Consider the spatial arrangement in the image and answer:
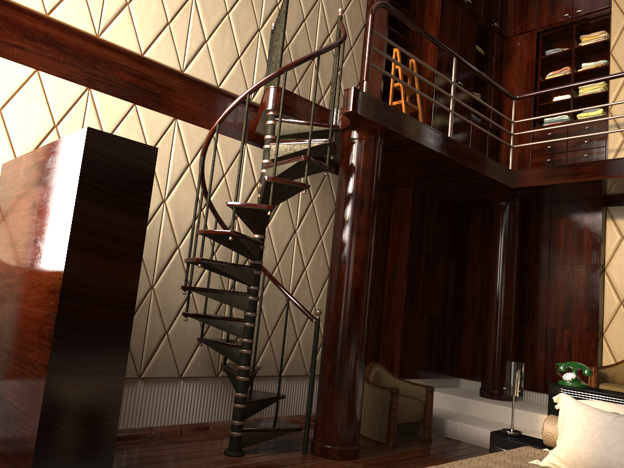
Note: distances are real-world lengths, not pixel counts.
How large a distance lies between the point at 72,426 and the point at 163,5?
285 centimetres

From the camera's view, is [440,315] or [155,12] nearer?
[155,12]

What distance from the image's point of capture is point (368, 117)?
354cm

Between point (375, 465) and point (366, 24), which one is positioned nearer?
point (375, 465)

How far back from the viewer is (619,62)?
5.14 meters

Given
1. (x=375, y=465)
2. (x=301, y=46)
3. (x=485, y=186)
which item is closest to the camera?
(x=375, y=465)

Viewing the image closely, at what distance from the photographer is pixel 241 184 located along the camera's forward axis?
4120mm

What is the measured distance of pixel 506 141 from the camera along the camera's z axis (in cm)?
591

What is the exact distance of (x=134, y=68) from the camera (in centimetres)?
365

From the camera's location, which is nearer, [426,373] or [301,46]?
[301,46]

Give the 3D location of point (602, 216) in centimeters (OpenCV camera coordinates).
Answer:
(266, -16, 495)

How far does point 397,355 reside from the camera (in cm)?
502

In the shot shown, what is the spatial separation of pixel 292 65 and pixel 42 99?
1.47 meters

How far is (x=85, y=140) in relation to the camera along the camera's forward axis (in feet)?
6.91

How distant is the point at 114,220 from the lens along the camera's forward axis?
7.14 feet

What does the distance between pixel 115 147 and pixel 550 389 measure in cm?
257

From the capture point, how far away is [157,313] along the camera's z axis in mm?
3607

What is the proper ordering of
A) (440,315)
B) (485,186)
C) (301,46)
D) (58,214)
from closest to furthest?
(58,214), (301,46), (485,186), (440,315)

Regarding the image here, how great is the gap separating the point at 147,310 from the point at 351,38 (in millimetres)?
3120

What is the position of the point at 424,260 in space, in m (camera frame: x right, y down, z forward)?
(1.10, 0.26, 5.31)

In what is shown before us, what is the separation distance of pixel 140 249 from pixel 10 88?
5.03 ft

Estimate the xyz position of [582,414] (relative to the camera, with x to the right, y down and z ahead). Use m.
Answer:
(1.11, 0.74, 2.22)

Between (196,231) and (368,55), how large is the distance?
1.65 metres
